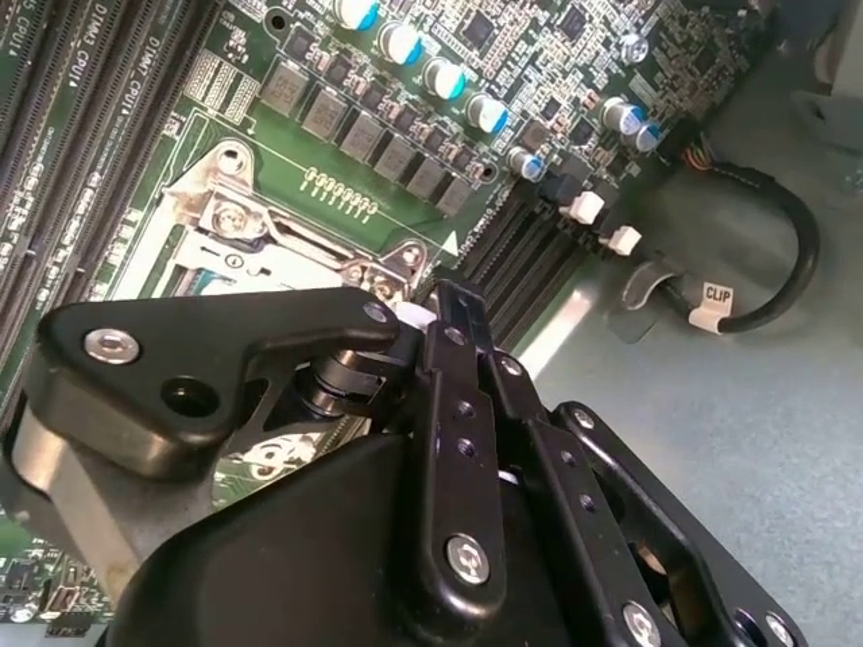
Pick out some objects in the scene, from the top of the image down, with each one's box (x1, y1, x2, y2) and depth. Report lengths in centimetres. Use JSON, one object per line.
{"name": "black memory slot", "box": [59, 0, 224, 303], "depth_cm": 11.2}
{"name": "black memory slot", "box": [0, 0, 162, 365], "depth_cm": 11.2}
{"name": "green motherboard", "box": [0, 0, 763, 636], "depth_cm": 12.1}
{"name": "cylindrical capacitor", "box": [379, 22, 422, 66], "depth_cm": 12.0}
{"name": "cylindrical capacitor", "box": [620, 34, 650, 65], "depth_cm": 14.6}
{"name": "cylindrical capacitor", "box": [423, 58, 467, 100], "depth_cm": 12.7}
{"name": "cylindrical capacitor", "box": [465, 93, 508, 135], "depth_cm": 13.5}
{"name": "cylindrical capacitor", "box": [601, 97, 646, 136], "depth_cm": 14.9}
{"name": "cylindrical capacitor", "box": [623, 123, 662, 154], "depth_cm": 15.5}
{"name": "cylindrical capacitor", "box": [508, 147, 545, 182], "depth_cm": 14.8}
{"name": "black cable", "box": [662, 163, 821, 334], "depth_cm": 14.0}

